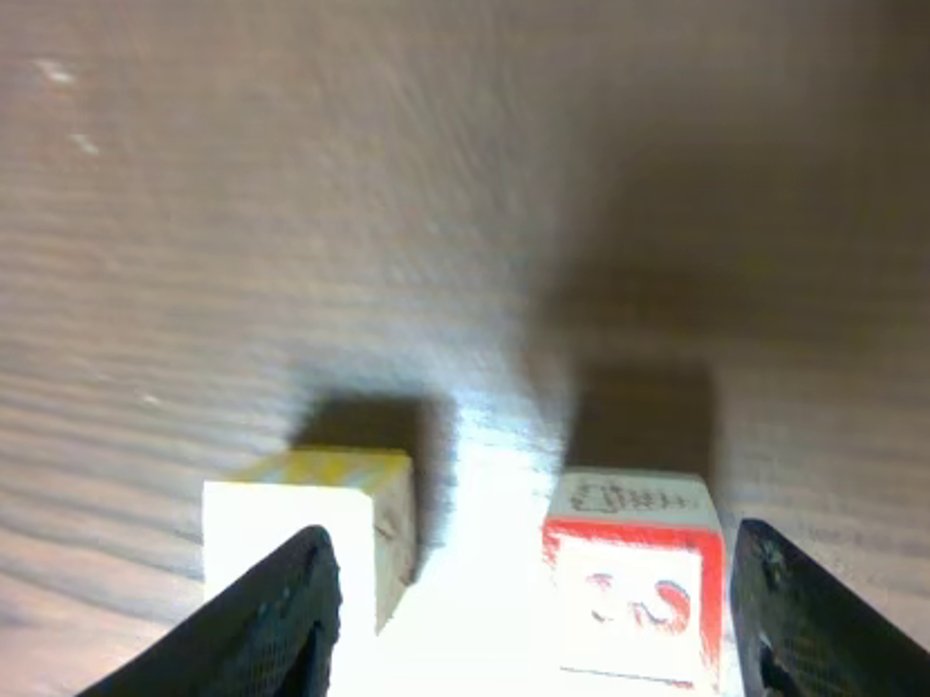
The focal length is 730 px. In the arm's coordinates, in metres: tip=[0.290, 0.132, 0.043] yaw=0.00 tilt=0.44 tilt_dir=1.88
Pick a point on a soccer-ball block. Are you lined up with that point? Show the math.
Soccer-ball block: pixel (630, 525)
Where the gripper would land: (543, 529)
Error right in the image ≈ 0.014 m
Error up in the image ≈ 0.001 m
Image right, in the arm's axes = (cos(yaw), sin(yaw)) = (cos(0.00), sin(0.00)) = (1.000, 0.000)
Image up, in the arm's axes = (-sin(yaw), cos(yaw)) = (0.000, 1.000)
Move = error right · image right + error up · image up = 0.014 · (1.000, 0.000) + 0.001 · (0.000, 1.000) = (0.014, 0.001) m
New position = tip + move = (0.290, 0.132) + (0.014, 0.001) = (0.304, 0.133) m
Length of the move = √(0.014² + 0.001²) = 0.014 m
Lined up (within 0.02 m)? 0.014 < 0.02, so yes
